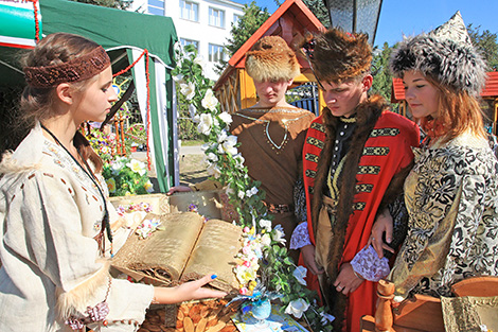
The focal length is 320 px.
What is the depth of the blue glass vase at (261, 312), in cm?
152.7
